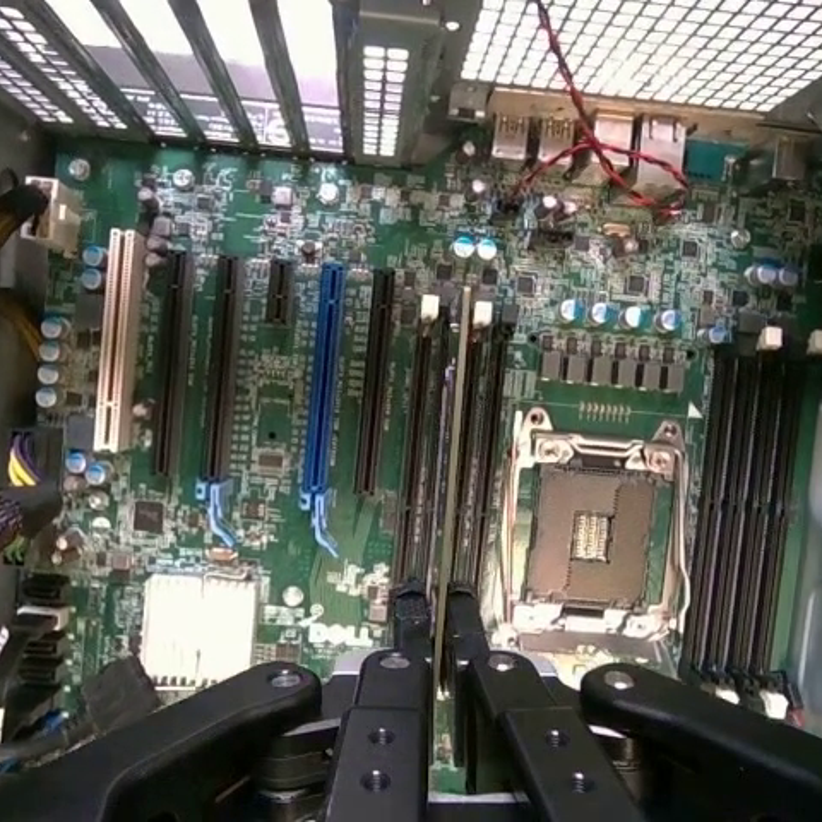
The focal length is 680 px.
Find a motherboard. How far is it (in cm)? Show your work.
Pixel: (324, 375)
Opposite edges: (38, 421), (816, 404)
Size in pixels = sqrt((816 - 38)^2 + (421 - 404)^2) = 778 px
Actual size: about 32.3 cm
Depth = focal length * actual size / size in pixels = 680 * 32.3 / 778 = 28.2 cm
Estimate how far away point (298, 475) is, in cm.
27.8
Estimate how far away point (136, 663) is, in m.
0.24
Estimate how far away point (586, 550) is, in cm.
28.0
